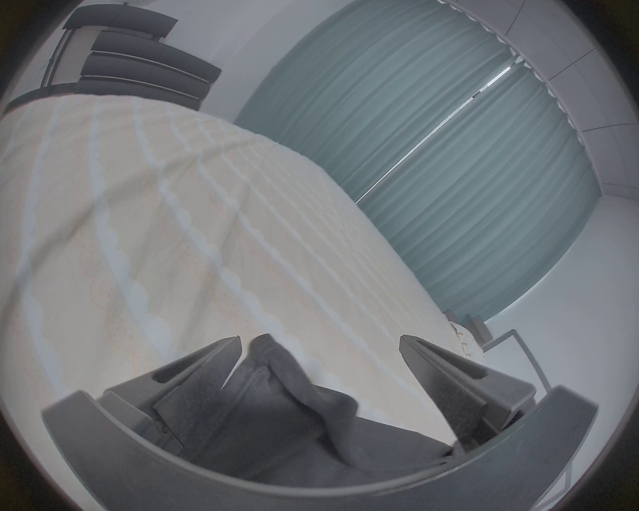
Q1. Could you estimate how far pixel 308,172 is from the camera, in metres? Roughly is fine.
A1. 0.69m

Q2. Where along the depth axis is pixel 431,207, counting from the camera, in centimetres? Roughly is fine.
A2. 117cm

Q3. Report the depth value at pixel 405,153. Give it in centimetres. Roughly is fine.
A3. 112cm

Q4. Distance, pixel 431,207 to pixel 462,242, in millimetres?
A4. 394mm

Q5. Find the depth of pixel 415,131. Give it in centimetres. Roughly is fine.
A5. 104cm

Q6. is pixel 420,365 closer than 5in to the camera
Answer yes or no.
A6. yes

